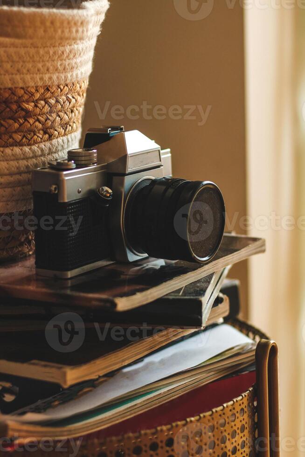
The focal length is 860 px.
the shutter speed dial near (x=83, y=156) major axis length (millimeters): 20
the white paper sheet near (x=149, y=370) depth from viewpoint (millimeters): 611
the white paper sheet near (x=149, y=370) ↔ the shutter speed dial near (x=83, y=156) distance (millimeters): 158
